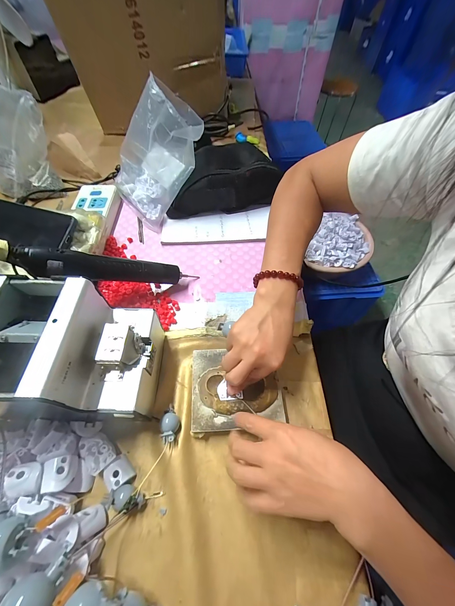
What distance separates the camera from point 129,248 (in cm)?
50.2

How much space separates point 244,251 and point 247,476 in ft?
1.224

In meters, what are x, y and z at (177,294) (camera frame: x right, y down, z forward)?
(-0.089, -0.014, 0.428)

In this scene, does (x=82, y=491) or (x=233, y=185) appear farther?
(x=233, y=185)

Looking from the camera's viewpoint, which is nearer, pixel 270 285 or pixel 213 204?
pixel 270 285

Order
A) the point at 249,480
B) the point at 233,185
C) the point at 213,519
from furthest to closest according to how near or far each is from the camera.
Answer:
the point at 233,185
the point at 213,519
the point at 249,480

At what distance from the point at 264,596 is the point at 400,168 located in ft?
1.435

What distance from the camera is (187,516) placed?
0.878 ft

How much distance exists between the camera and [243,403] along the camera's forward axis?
0.987 ft

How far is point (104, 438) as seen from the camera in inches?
11.72

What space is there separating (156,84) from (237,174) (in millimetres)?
249

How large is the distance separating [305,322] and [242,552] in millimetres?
288

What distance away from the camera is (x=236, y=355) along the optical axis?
27.3 cm

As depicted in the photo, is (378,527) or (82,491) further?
(82,491)

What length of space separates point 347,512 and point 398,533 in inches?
1.39

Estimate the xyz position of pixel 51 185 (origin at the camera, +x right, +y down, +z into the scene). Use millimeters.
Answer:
(-437, -292, 604)

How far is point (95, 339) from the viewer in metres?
0.293

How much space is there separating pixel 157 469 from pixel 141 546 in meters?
0.068

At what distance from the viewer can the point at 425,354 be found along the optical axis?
222 millimetres

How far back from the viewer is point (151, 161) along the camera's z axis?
22.15 inches

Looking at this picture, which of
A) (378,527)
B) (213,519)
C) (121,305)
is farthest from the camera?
(121,305)

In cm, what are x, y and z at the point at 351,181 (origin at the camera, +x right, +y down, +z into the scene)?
(13.9, -13.7, 27.3)

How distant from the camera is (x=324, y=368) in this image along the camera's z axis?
47.9cm
